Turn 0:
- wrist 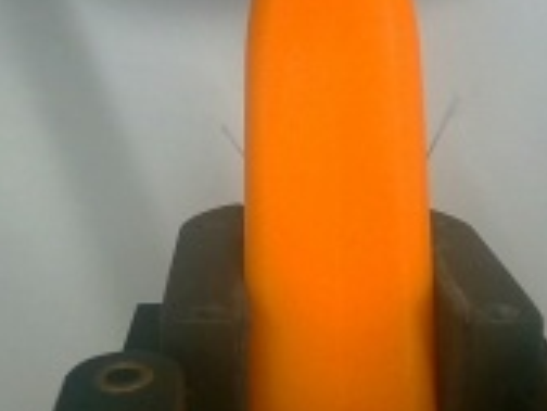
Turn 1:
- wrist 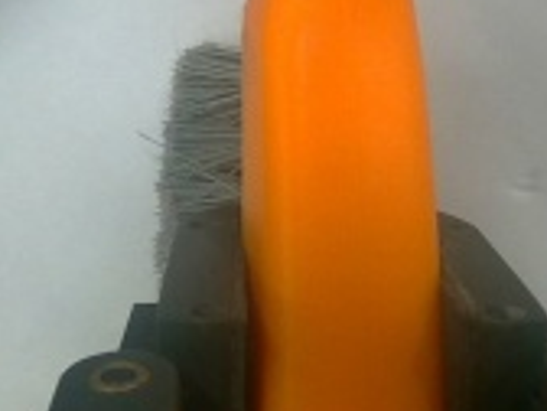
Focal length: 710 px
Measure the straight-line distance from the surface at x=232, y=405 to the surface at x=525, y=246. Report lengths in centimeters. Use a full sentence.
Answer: The surface at x=232, y=405 and the surface at x=525, y=246 are 6.8 cm apart.
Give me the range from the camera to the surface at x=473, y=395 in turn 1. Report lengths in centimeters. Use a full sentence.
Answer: In camera coordinates, the surface at x=473, y=395 in turn 1 has a depth of 7.4 cm.
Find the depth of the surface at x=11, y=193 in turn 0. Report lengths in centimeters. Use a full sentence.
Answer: The camera is separated from the surface at x=11, y=193 in turn 0 by 20.2 cm.
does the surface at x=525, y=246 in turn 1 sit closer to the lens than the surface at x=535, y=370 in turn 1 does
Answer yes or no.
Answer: No.
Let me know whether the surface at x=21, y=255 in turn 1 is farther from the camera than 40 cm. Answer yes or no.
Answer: No.
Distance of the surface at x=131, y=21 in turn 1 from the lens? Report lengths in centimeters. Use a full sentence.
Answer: The distance from the camera to the surface at x=131, y=21 in turn 1 is 16.3 cm.
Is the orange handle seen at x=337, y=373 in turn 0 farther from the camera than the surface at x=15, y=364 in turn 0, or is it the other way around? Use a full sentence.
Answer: From the camera's viewpoint, the farther of the orange handle seen at x=337, y=373 in turn 0 and the surface at x=15, y=364 in turn 0 is the surface at x=15, y=364 in turn 0.
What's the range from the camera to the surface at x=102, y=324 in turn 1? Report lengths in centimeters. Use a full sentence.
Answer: Relative to the camera, the surface at x=102, y=324 in turn 1 sits at a depth of 14.7 cm.
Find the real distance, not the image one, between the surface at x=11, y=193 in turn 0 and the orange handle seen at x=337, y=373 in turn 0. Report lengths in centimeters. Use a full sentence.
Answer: The distance from the surface at x=11, y=193 in turn 0 to the orange handle seen at x=337, y=373 in turn 0 is 15.6 cm.
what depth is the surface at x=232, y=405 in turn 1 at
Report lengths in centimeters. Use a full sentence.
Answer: The z-distance from the camera to the surface at x=232, y=405 in turn 1 is 7.3 cm.
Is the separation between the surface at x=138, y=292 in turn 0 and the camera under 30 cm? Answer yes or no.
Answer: Yes.
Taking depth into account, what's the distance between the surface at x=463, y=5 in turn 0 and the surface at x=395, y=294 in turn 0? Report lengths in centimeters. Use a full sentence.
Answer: The segment joining the surface at x=463, y=5 in turn 0 and the surface at x=395, y=294 in turn 0 has a length of 18.8 cm.
